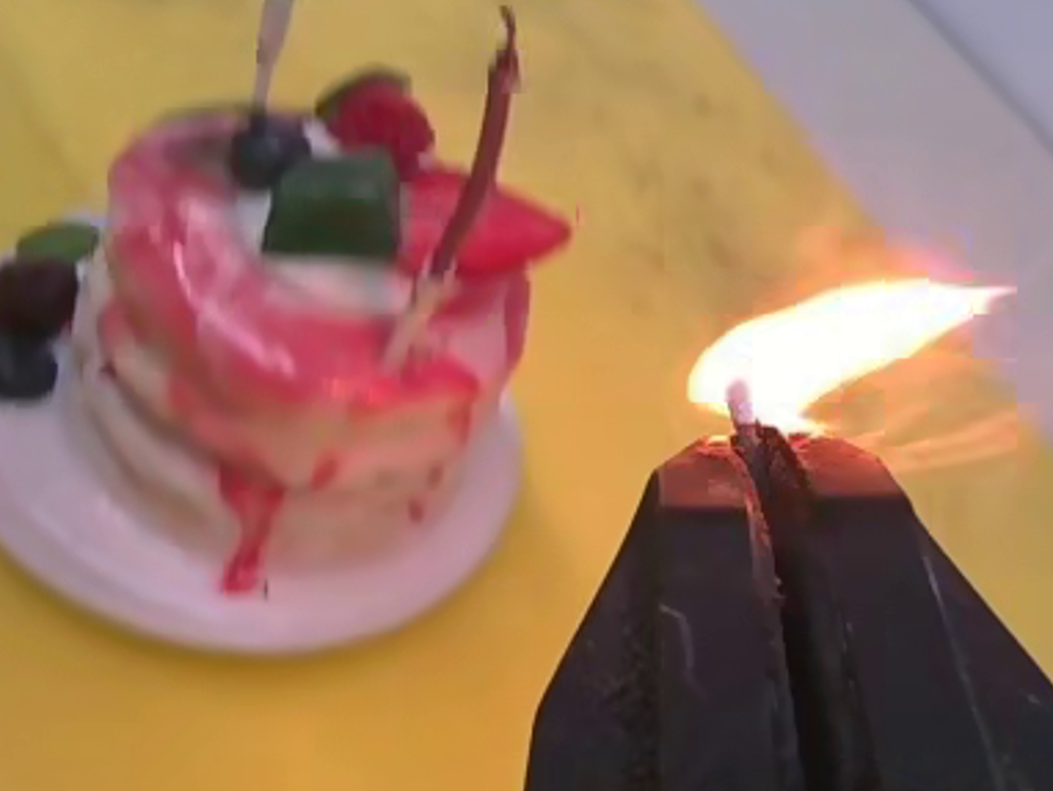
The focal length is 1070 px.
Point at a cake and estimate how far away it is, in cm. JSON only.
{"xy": [299, 318], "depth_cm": 17.7}
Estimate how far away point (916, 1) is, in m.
0.750
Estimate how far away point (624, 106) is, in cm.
42.9
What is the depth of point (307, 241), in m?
0.180
